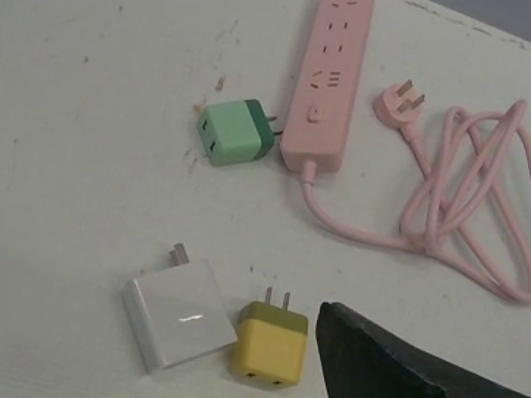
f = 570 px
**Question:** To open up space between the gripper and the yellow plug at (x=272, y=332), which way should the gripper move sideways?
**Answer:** Left

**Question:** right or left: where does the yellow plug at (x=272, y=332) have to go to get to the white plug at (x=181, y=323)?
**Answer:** Left

